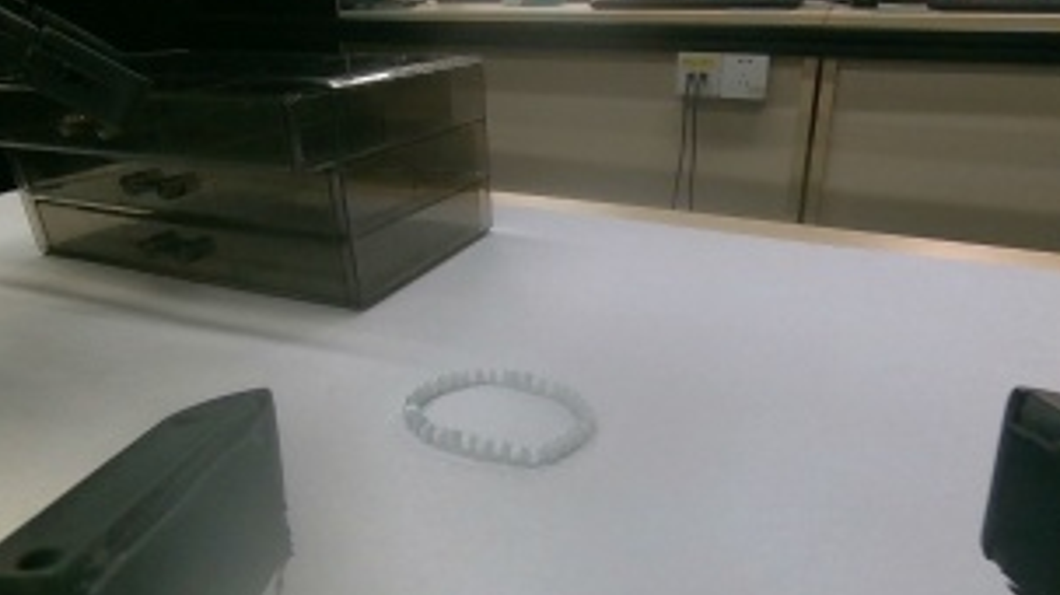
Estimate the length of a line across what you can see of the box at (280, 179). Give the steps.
Real size: about 26.1 cm
Opposite edges: (18, 176), (486, 183)
Apparent size = sqrt((486 - 18)^2 + (183 - 176)^2) = 468 px
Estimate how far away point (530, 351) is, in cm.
32.3
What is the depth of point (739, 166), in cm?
148.0
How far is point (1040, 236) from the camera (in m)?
1.327
